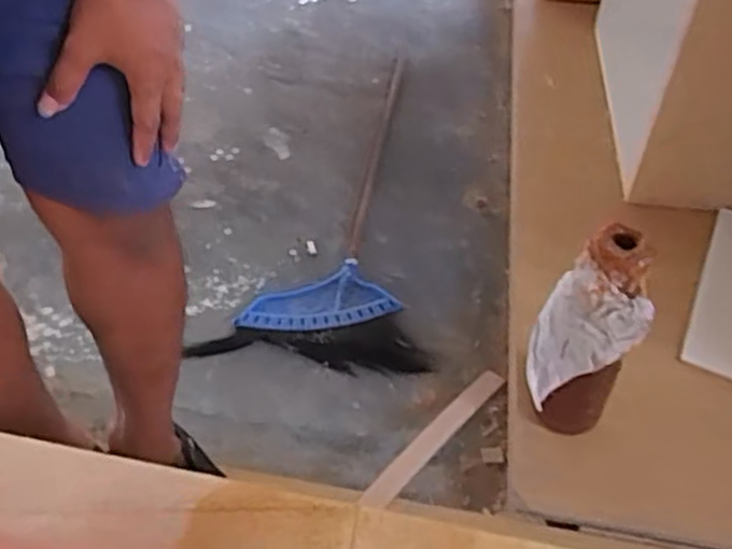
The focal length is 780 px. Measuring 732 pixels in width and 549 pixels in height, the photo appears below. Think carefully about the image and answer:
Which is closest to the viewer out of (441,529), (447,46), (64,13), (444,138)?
(64,13)

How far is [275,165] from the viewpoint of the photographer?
55.71 inches

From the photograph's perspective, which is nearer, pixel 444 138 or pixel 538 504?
pixel 538 504

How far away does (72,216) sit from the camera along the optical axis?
2.051 ft

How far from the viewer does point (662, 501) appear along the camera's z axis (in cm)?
96.0

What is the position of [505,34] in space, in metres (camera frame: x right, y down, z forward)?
(0.302, -0.527, 1.704)

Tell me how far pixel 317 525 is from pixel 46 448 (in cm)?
22.1

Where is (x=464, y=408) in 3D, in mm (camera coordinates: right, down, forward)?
(127, 175, 1078)

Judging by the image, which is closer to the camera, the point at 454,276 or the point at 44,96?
the point at 44,96

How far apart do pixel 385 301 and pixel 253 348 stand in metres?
0.210

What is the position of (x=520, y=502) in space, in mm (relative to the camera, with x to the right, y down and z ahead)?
(180, 268, 984)

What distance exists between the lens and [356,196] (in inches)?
54.06

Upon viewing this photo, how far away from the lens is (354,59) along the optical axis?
5.337 feet

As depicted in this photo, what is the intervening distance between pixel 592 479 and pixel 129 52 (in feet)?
2.491

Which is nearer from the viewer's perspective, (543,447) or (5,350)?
(5,350)

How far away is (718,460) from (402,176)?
0.686 metres

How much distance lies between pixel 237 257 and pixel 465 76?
64.8cm

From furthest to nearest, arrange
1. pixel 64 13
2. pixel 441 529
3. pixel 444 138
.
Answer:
pixel 444 138, pixel 441 529, pixel 64 13

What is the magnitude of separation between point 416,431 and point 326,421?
0.120 metres

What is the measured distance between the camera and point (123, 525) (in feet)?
1.902

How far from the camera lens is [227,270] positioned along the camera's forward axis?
1.250 meters

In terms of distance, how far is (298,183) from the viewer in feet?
4.547

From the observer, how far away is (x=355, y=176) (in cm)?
140.5
